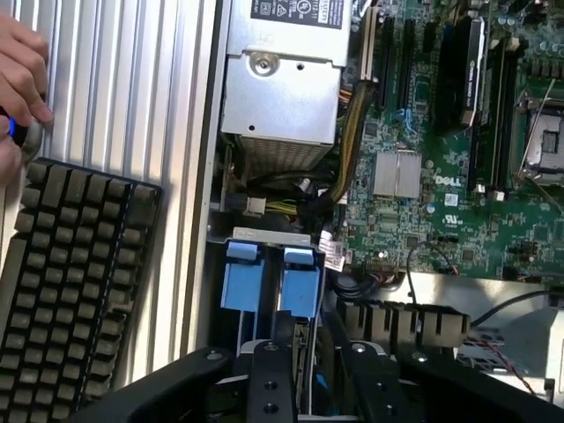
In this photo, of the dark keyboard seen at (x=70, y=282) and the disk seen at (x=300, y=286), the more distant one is the dark keyboard.
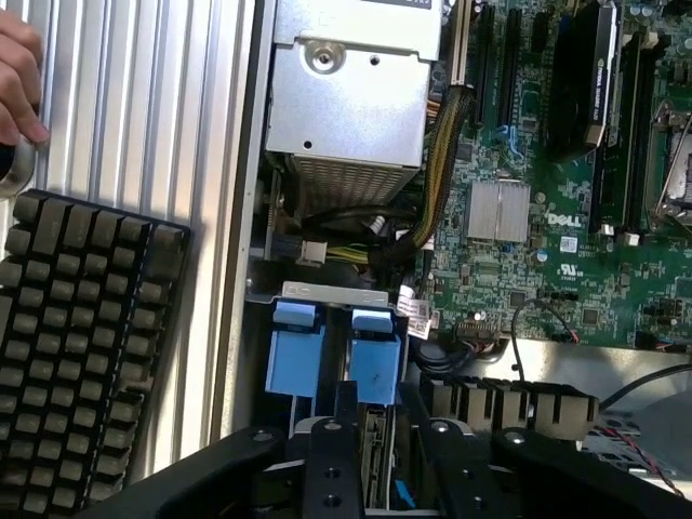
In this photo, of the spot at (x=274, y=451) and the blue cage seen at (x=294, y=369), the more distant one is the blue cage seen at (x=294, y=369).
